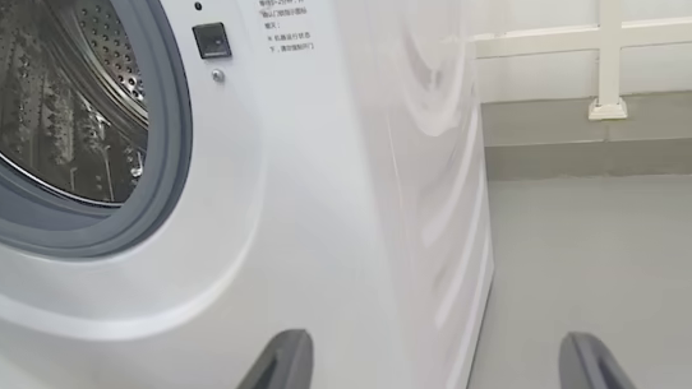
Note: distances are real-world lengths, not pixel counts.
The distance of pixel (293, 21) from pixel (98, 239) is about 28.2 centimetres.
The real-world distance between pixel (673, 40) and pixel (411, 132) is approximately 87.5 centimetres.
The depth of pixel (293, 21) is 40.4 centimetres.
